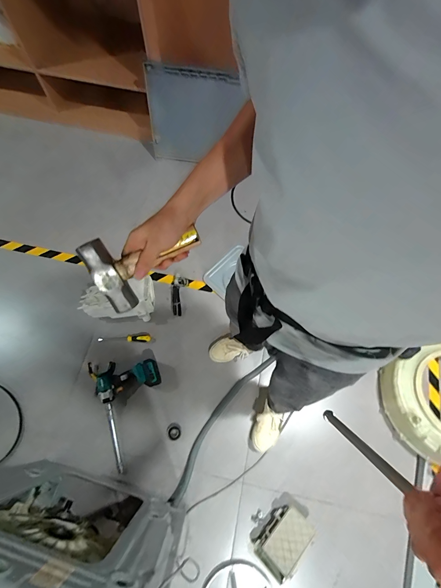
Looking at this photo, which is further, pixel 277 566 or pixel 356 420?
pixel 356 420

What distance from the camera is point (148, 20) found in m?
1.17

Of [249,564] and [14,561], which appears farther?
[249,564]

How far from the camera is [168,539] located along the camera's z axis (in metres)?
0.78

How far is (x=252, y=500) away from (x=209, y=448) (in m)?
0.25

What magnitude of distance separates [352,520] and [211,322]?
969 millimetres

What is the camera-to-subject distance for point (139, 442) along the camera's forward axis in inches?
45.92

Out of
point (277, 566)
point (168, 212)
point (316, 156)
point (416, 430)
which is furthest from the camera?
point (416, 430)

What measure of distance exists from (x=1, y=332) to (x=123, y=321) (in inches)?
22.65

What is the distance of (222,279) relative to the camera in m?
1.44

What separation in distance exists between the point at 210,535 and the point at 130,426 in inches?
19.50

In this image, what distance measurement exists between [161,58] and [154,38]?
0.256ft

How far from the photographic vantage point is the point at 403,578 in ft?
3.40

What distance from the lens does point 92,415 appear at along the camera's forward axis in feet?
4.06

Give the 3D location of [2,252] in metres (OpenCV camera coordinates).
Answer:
(-1.101, -0.208, 1.464)

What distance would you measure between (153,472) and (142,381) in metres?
0.35

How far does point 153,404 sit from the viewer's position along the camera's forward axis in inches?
48.69

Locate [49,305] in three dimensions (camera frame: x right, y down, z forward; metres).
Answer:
(-0.859, 0.059, 1.456)

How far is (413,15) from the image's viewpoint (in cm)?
14.0

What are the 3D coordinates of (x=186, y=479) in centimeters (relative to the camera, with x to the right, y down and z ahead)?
(-13.4, 71.8, 112.2)

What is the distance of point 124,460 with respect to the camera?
1134 mm

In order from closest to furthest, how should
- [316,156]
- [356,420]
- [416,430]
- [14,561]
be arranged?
[316,156], [14,561], [416,430], [356,420]

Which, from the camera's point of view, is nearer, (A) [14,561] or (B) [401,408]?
(A) [14,561]
